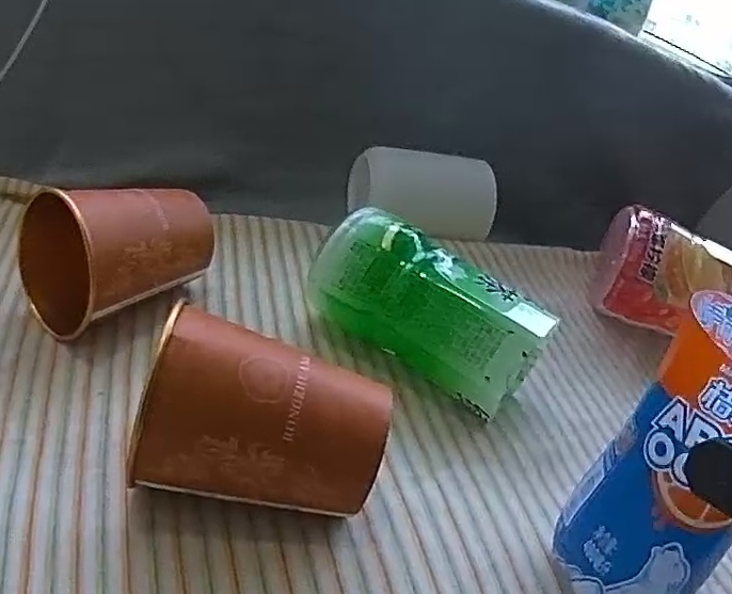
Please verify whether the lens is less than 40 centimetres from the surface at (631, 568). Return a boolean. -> True
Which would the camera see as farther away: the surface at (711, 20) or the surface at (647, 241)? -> surface at (711, 20)
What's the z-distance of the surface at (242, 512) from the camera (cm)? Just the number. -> 23
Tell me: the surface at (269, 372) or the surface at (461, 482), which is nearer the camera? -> surface at (269, 372)
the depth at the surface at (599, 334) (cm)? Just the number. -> 43
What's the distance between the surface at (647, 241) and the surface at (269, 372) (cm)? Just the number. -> 30
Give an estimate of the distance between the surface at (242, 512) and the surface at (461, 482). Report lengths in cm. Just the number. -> 10
